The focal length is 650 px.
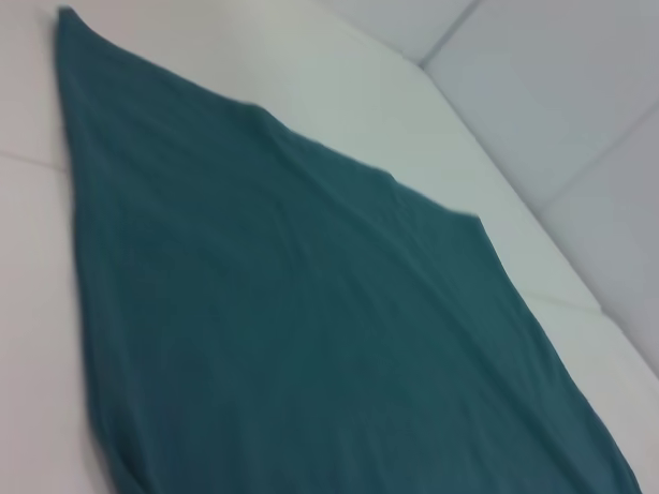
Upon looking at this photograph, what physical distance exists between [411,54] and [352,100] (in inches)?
17.29

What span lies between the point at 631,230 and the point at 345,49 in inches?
20.07

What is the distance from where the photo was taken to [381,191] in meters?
0.71

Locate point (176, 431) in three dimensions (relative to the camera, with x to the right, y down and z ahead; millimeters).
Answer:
(-71, 86, 304)

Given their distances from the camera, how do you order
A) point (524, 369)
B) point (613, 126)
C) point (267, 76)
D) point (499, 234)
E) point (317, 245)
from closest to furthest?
point (317, 245) < point (524, 369) < point (267, 76) < point (499, 234) < point (613, 126)

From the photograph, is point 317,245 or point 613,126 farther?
point 613,126

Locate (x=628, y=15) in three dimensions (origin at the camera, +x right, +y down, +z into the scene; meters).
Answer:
(0.462, -0.359, 1.025)

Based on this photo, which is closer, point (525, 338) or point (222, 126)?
point (222, 126)

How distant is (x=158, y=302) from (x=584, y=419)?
446mm

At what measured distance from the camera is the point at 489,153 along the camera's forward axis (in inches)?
46.05

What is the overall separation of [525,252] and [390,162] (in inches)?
9.90

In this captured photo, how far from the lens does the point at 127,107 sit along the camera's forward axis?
48.5cm

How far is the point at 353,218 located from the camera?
61.2 cm

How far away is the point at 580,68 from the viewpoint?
1072mm

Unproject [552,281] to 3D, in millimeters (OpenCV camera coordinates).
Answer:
(305, 47, 903)

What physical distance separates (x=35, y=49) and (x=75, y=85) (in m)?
0.04

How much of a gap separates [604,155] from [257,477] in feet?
2.91

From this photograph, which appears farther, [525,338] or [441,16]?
[441,16]

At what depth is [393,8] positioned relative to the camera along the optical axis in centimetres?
115.5

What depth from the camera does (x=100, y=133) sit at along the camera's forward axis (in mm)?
442

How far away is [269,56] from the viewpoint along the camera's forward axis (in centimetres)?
78.0

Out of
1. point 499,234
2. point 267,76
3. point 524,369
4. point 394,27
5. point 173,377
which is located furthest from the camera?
point 394,27

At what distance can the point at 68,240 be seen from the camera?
1.178 ft
